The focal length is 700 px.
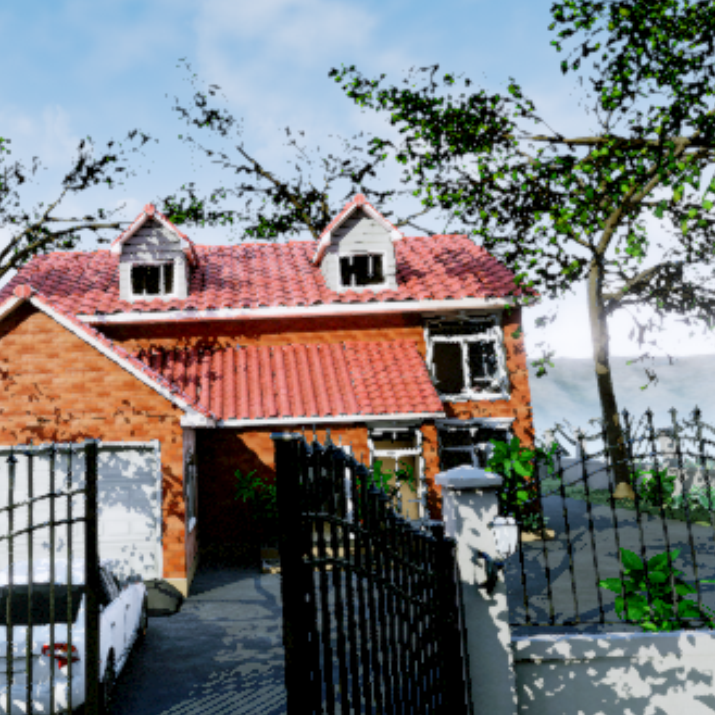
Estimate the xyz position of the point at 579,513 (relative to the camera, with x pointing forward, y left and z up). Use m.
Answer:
(24.46, -6.70, -4.93)

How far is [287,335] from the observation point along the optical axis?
19.6m

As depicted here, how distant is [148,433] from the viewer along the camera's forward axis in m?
13.0

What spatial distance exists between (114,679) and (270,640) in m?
2.93

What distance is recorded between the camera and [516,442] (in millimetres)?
18749

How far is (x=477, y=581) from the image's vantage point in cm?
601

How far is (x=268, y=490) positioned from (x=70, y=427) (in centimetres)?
573

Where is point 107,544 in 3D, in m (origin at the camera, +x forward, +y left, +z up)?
(12.74, 4.81, -3.55)

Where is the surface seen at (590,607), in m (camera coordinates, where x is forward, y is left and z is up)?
(12.37, -3.52, -3.97)

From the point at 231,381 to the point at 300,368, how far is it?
6.46ft

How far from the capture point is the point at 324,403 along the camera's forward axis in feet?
57.4

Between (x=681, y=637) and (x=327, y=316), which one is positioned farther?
(x=327, y=316)

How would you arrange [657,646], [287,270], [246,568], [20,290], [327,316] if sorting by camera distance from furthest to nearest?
[287,270] > [327,316] > [246,568] > [20,290] > [657,646]

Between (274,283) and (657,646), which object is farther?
(274,283)

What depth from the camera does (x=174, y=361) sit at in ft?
61.2

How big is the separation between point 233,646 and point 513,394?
41.0 ft

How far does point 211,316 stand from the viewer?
61.4 feet

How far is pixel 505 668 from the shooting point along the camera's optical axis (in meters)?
5.97

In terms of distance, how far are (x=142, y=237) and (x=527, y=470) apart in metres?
12.0

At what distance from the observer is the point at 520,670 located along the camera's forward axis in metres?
6.12

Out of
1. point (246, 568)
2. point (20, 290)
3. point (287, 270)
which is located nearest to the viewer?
point (20, 290)

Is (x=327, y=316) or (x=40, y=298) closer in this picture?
(x=40, y=298)

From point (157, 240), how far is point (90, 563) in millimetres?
15124
